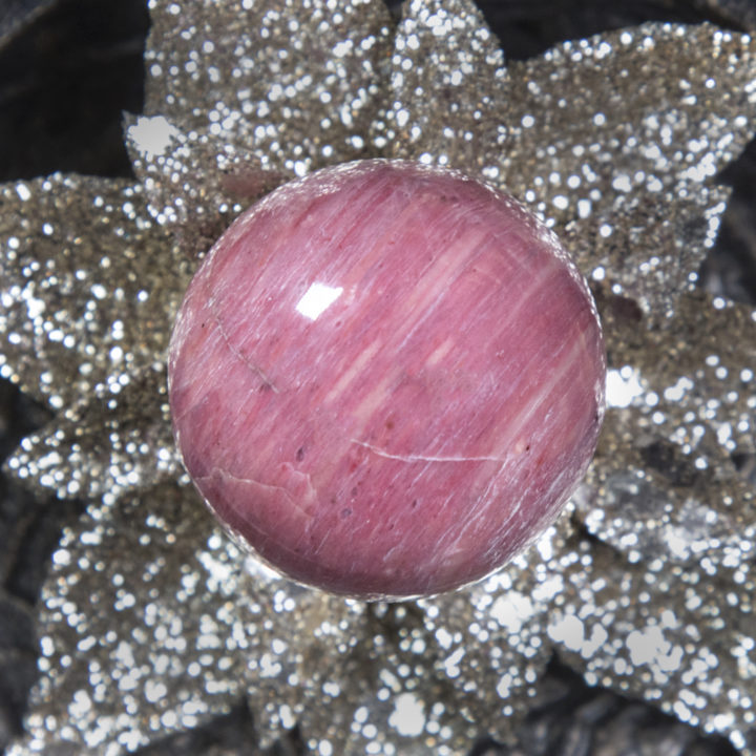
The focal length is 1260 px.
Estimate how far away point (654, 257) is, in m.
0.184
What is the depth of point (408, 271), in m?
0.143
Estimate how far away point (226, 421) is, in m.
0.147
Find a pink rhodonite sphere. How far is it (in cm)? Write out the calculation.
Location: (386, 378)
Opposite edges: (286, 573), (487, 189)
Size in pixels = √((487 - 286)² + (573 - 189)²) = 433 px
Real size ≈ 5.0 cm
Depth = focal length · real size / size in pixels = 1260 · 5.0 / 433 = 14.5 cm
